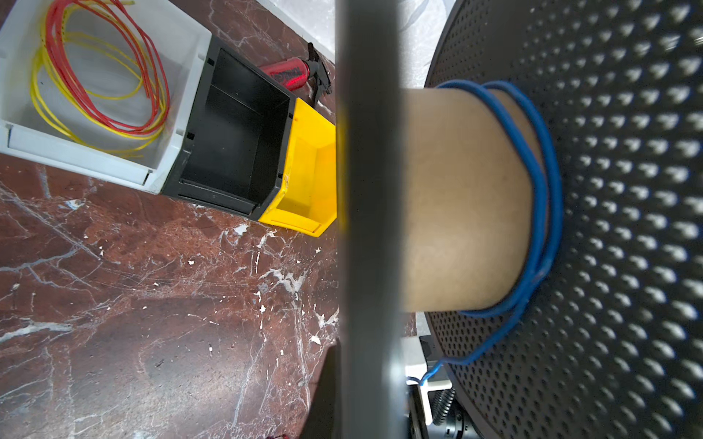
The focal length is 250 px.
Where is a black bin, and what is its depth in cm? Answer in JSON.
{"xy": [225, 174], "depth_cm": 36.3}
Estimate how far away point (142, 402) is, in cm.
28.0
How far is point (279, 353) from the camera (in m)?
0.411
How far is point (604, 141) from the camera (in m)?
0.060
